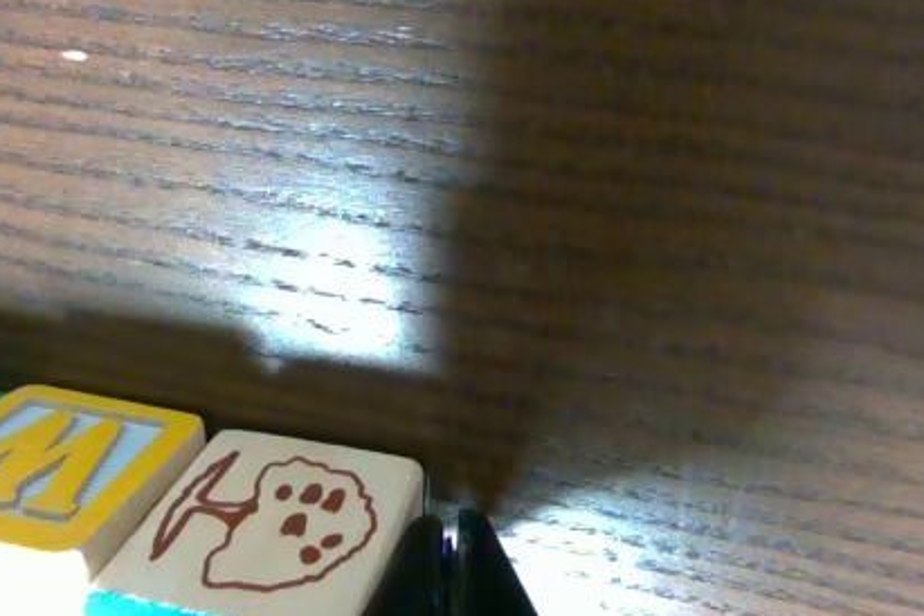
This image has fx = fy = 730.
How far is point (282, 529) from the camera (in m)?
0.086
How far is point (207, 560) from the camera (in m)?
0.082
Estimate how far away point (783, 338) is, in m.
0.083
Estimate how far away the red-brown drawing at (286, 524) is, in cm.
8.7
